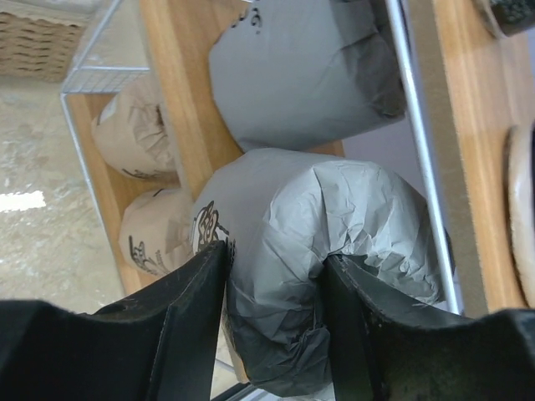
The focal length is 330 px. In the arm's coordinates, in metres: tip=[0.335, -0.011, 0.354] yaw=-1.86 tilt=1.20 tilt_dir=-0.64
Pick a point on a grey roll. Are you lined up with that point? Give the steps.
Grey roll: pixel (334, 226)
Spot straight below the gripper: (271, 245)
Offset right in the image ≈ -0.001 m
Offset up in the image ≈ 0.004 m
Image right, in the arm's axes = (cos(yaw), sin(yaw)) = (cos(-1.86), sin(-1.86)) = (-0.285, -0.958)
Image up, in the arm's axes = (-sin(yaw), cos(yaw)) = (0.958, -0.285)
Move = offset right * image right + offset up * image up = -0.001 * (-0.285, -0.958) + 0.004 * (0.958, -0.285) = (0.004, 0.000) m
New position = tip + move = (0.335, -0.011) + (0.004, 0.000) = (0.339, -0.011) m
Distance to move = sqrt(0.004^2 + 0.000^2) = 0.004 m
Lined up (within 0.02 m)? 0.004 < 0.02, so yes
